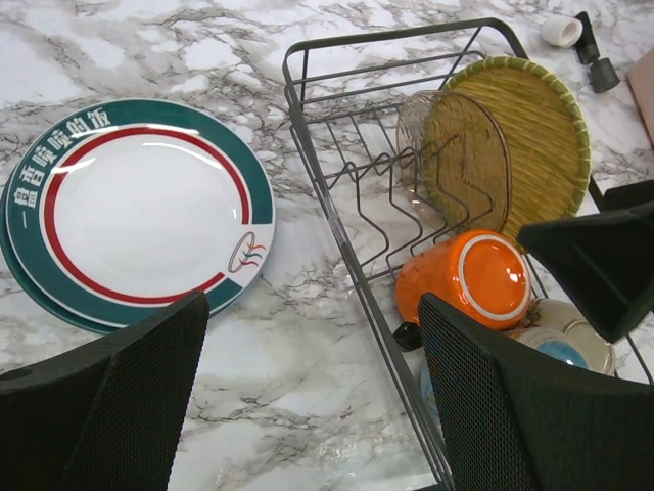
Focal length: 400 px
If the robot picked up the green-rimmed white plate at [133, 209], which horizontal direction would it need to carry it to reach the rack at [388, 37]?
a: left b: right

b

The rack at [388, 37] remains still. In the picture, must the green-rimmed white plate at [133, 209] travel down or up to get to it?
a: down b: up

b

